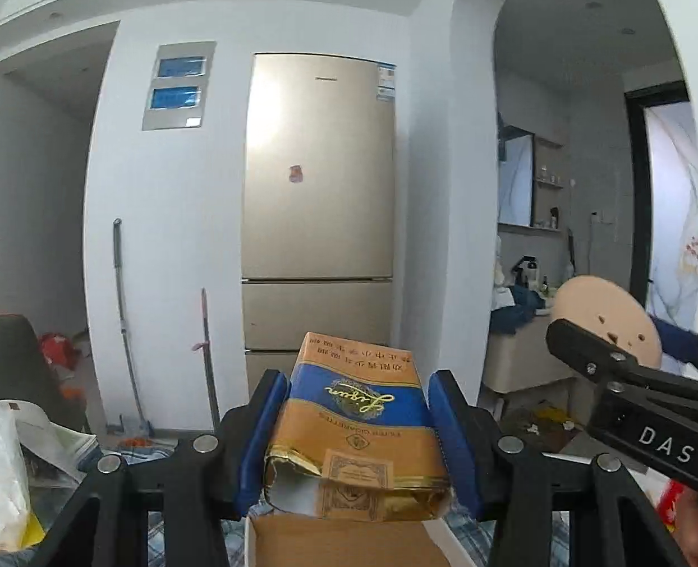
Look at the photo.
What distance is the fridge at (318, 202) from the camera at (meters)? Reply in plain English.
1.12 m, roughly.

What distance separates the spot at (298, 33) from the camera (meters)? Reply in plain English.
The depth is 1.46 m.

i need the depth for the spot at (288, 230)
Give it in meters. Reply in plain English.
The spot at (288, 230) sits about 1.12 m away.

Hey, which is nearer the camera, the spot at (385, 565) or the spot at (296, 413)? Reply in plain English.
The spot at (296, 413) is closer to the camera.

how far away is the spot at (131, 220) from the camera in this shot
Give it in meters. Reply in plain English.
Approximately 1.43 m.

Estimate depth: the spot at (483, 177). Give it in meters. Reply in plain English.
That's 1.32 m.

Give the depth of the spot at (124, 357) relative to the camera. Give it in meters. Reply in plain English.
Maybe 1.50 m.

